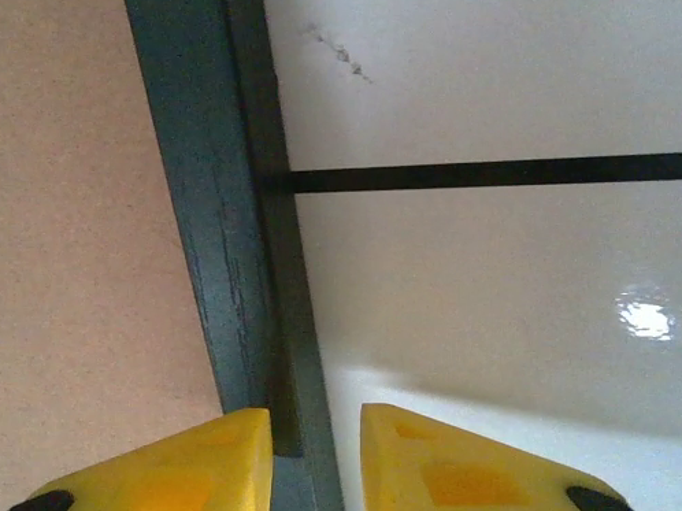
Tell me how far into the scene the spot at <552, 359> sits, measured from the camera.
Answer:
9.2 centimetres
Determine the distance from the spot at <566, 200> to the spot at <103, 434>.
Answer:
11.4 centimetres
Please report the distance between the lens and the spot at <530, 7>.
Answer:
7.1 centimetres
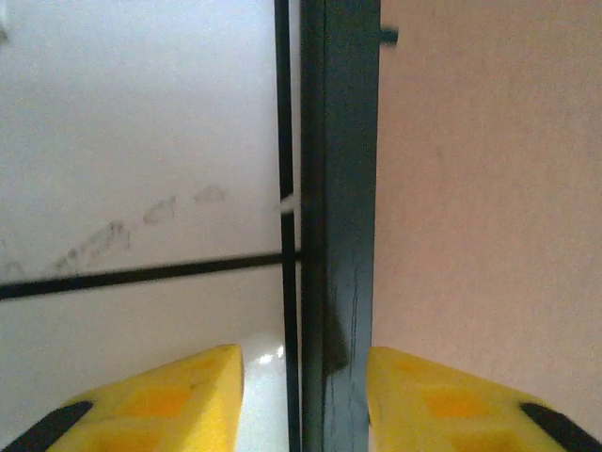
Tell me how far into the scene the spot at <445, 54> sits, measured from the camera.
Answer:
11.2 centimetres
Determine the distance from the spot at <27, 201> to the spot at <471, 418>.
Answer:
9.6 centimetres
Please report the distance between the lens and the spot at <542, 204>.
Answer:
13.9 centimetres
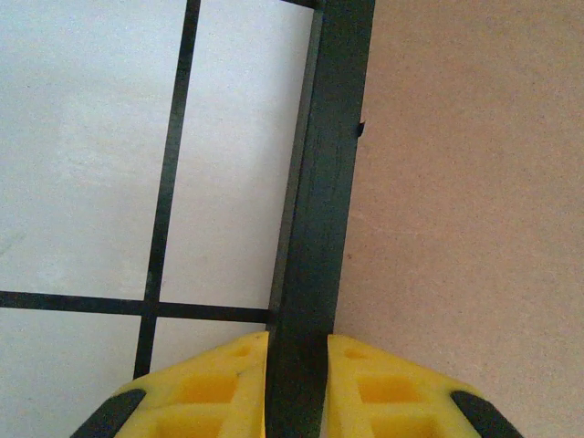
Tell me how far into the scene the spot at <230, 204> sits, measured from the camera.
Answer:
10.4 centimetres
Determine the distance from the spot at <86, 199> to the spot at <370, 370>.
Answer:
8.2 centimetres
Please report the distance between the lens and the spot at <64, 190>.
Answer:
9.4 centimetres
